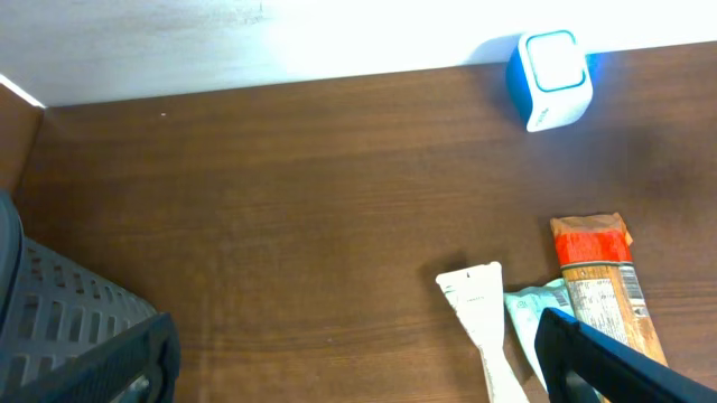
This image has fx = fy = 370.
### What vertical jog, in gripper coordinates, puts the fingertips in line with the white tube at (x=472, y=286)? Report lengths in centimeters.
21.0 down

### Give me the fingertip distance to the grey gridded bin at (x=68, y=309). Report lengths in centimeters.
29.4

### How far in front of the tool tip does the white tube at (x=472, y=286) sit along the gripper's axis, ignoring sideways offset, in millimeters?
277

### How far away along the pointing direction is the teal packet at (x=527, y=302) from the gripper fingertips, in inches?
10.4

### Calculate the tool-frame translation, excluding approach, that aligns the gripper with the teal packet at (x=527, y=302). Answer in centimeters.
19.9 right / 22.6 down

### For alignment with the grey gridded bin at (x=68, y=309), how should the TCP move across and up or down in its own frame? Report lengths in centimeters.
22.5 left / 12.5 down

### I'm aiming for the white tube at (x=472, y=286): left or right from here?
right

